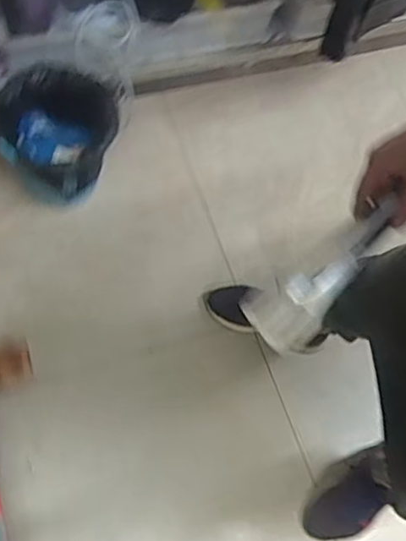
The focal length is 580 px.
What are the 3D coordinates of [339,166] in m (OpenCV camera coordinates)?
(0.306, -0.239, 1.364)

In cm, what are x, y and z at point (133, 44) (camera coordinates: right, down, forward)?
(-13.9, -44.8, 111.9)

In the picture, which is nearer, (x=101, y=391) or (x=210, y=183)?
(x=101, y=391)

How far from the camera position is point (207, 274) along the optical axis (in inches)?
47.78

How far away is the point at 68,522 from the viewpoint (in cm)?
102.6

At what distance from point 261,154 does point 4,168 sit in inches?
23.01

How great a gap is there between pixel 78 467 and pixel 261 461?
1.131ft

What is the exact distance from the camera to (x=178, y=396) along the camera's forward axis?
3.780 ft

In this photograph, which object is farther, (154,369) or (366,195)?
(154,369)

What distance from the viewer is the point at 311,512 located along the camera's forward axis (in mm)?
1100

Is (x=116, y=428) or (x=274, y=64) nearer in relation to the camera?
(x=116, y=428)

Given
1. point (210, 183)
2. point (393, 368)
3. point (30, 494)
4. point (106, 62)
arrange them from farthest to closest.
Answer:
point (210, 183) → point (106, 62) → point (30, 494) → point (393, 368)

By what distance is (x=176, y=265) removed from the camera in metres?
1.207

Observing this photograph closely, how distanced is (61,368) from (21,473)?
0.199m

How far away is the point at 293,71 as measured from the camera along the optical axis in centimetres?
144.7

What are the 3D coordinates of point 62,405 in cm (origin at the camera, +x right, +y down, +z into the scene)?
(-26.9, 25.4, 109.4)

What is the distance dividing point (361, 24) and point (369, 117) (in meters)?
0.355

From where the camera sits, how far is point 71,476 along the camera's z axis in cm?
106.0

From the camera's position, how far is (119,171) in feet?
4.080

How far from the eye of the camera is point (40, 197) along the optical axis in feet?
3.865

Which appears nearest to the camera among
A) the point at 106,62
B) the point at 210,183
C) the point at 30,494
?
the point at 30,494

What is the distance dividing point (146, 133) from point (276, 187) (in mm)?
316

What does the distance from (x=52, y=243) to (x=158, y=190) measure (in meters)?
0.264
